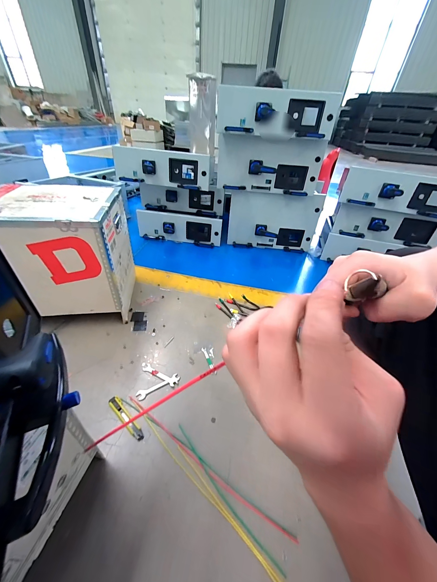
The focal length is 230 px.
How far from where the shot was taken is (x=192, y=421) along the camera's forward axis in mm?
691

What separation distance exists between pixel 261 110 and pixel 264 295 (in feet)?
2.99

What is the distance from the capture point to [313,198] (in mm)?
1373

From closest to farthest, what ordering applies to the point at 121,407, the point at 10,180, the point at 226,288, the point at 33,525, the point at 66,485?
the point at 33,525, the point at 66,485, the point at 121,407, the point at 226,288, the point at 10,180

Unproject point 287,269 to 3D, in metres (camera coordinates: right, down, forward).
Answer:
(0.493, -0.162, 1.633)

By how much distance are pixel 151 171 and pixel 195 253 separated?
0.57m

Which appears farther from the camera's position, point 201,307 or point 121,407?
point 201,307

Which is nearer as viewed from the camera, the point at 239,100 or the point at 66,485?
the point at 66,485

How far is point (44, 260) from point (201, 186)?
36.34 inches

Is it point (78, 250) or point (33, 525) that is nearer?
point (33, 525)

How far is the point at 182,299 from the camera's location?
3.697 feet

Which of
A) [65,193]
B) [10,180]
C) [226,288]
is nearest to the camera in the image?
[65,193]

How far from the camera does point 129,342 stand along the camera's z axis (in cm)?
91.0

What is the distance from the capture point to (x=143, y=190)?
4.941ft

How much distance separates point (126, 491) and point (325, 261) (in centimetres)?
149.6

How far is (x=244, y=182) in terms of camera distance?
1.33m

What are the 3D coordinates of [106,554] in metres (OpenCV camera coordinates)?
(-0.232, 0.542, 0.478)

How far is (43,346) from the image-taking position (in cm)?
21.3

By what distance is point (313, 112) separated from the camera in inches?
42.84

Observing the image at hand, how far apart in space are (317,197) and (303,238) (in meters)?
0.28

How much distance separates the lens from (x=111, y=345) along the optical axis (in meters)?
0.90

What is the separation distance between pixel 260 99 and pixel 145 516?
156.0cm

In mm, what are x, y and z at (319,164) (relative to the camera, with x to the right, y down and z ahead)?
(551, -696, 1218)
